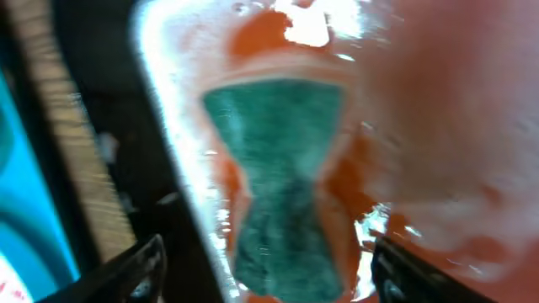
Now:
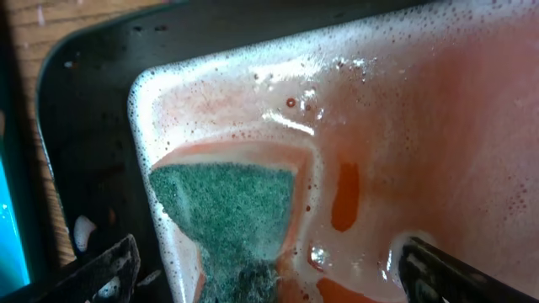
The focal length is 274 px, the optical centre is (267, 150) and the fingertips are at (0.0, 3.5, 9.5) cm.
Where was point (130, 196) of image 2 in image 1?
[141, 122]
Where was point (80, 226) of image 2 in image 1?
[106, 141]
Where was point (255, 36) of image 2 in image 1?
out of view
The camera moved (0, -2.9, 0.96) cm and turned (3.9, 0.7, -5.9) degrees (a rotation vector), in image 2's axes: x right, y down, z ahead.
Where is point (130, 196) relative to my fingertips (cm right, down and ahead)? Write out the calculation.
Same point in image 1: (141, 122)
Lens distortion: small
Without the rotation = (141, 122) rotated by (-3.9, -0.7, 5.9) degrees = (140, 128)
Disparity in y = 128 − 196 = -68 px
Pixels from centre = 128 − 150 = -22 px
Depth = (focal length × move down − pixels from centre × move ahead) ÷ disparity = (274 × (-2.9) − (-22) × 0.96) ÷ (-68) = (-794.6 − (-21.12)) ÷ (-68) = -773.48 ÷ (-68) = 11.4 cm
Right of the camera = (x − centre x) × depth ÷ focal length = (130 − 267) × 11.4 ÷ 274 = -5.7 cm
Down from the camera = (y − centre y) × depth ÷ focal length = (196 − 150) × 11.4 ÷ 274 = 1.9 cm
From the fingertips = (right, down, depth) − fingertips = (-5.7, 1.9, 11.4) − (0.0, 3.5, 9.5) = (-5.7, -1.6, 1.9) cm
Would closing now pinch that exact spot? no
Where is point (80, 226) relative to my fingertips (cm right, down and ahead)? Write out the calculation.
Same point in image 1: (106, 141)
Lens distortion: small
Without the rotation = (106, 141) rotated by (-3.9, -0.7, 5.9) degrees = (103, 143)
Disparity in y = 143 − 226 = -83 px
Pixels from centre = 143 − 150 = -7 px
Depth = (focal length × move down − pixels from centre × move ahead) ÷ disparity = (274 × (-2.9) − (-7) × 0.96) ÷ (-83) = (-794.6 − (-6.72)) ÷ (-83) = -787.88 ÷ (-83) = 9.5 cm
Right of the camera = (x − centre x) × depth ÷ focal length = (80 − 267) × 9.5 ÷ 274 = -6.5 cm
Down from the camera = (y − centre y) × depth ÷ focal length = (226 − 150) × 9.5 ÷ 274 = 2.6 cm
From the fingertips = (right, down, depth) − fingertips = (-6.5, 2.6, 9.5) − (0.0, 3.5, 9.5) = (-6.5, -0.9, 0.0) cm
Would closing now pinch that exact spot? no
